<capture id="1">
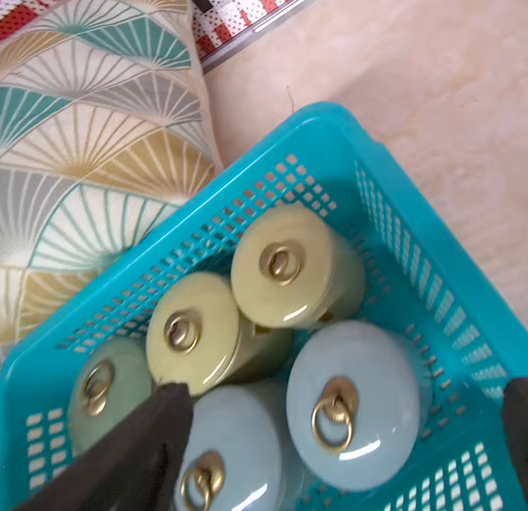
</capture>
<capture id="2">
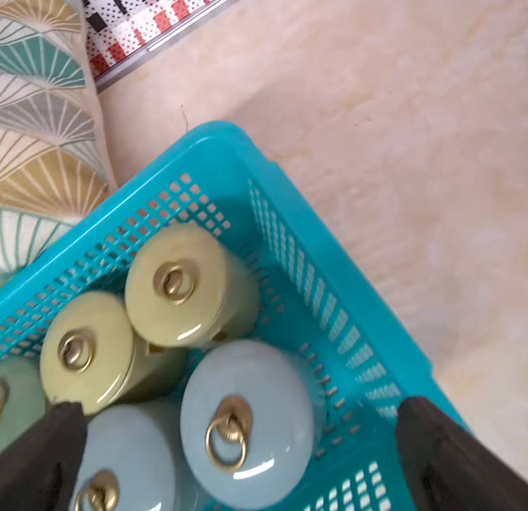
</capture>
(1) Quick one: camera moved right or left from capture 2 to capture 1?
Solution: left
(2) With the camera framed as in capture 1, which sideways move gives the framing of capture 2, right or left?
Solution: right
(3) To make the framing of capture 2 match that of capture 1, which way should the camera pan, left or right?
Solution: left
